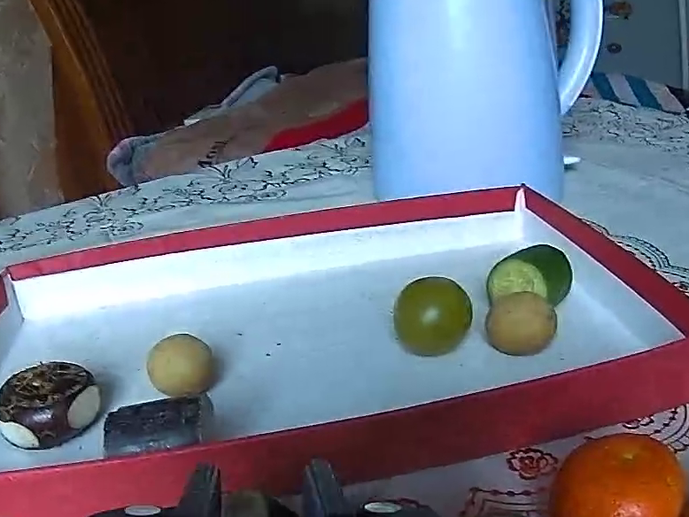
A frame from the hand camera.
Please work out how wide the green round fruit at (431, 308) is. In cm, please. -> ~3.5 centimeters.
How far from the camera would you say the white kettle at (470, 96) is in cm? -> ~41.4 centimeters.
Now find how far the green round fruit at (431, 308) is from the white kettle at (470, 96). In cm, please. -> ~21.5 centimeters.
